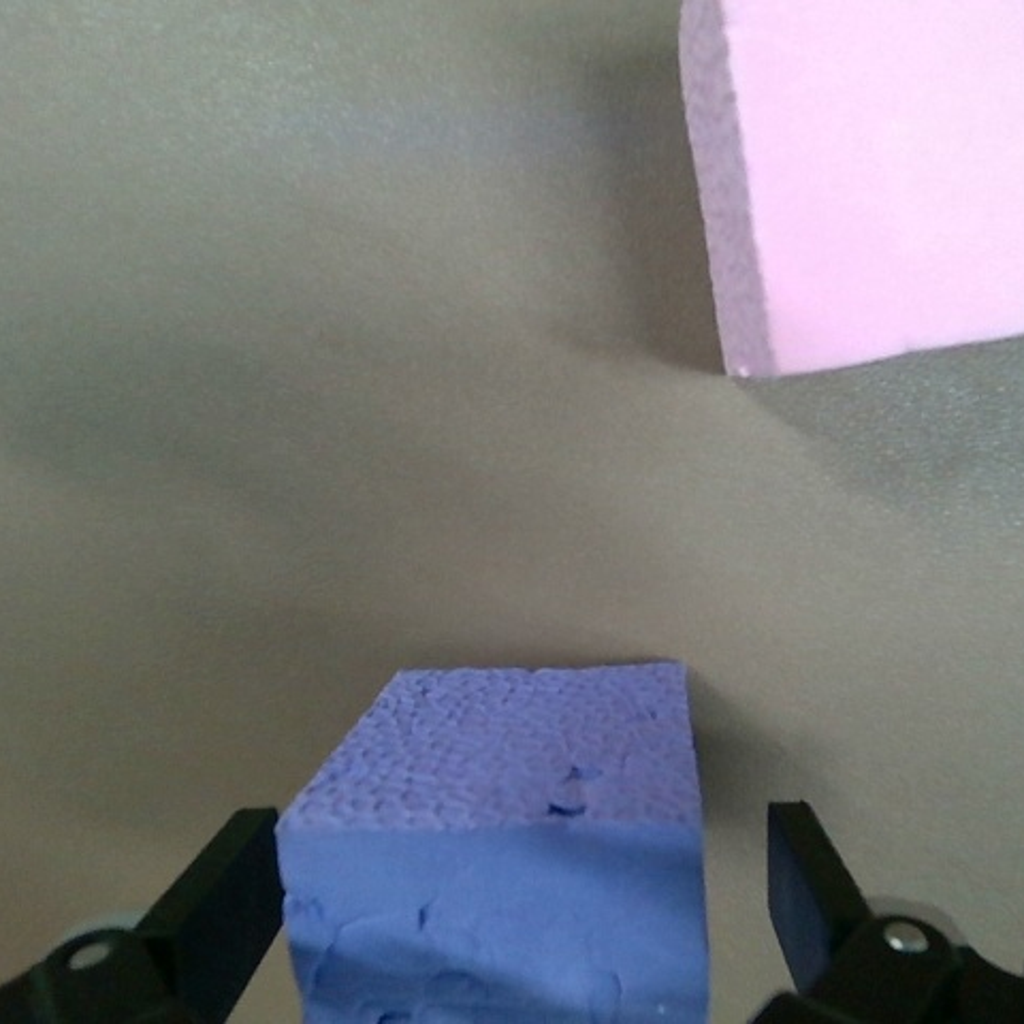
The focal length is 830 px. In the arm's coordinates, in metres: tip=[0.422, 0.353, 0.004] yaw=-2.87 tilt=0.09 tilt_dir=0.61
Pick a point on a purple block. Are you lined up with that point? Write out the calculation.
Purple block: pixel (493, 852)
Going straight down, the gripper lands at: (526, 815)
Offset right in the image ~ 0.004 m
Offset up in the image ~ 0.022 m, ignoring height (the point only appears below the landing spot because of the viewpoint)
Image right, in the arm's axes = (cos(yaw), sin(yaw)) = (cos(-2.87), sin(-2.87)) = (-0.963, -0.268)
Image up, in the arm's axes = (-sin(yaw), cos(yaw)) = (0.268, -0.963)
Move = offset right * image right + offset up * image up = 0.004 * (-0.963, -0.268) + 0.022 * (0.268, -0.963) = (0.002, -0.022) m
Target = tip + move = (0.422, 0.353) + (0.002, -0.022) = (0.424, 0.331) m
Distance to move = sqrt(0.002**2 + (-0.022)**2) = 0.022 m
Lined up (within 0.02 m)? 0.022 >= 0.02, so no
